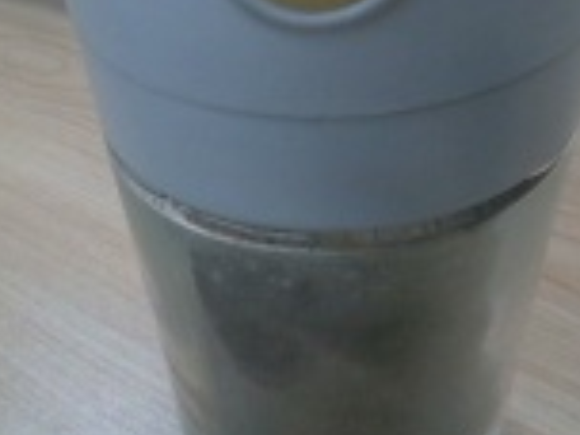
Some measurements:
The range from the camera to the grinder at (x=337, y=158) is 8 centimeters.
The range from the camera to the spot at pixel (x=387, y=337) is 10 centimeters.
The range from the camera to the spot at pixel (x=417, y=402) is 11 centimeters.
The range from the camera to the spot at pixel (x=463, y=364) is 11 centimeters.
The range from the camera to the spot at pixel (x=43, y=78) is 26 centimeters.
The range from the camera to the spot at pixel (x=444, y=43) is 7 centimeters.
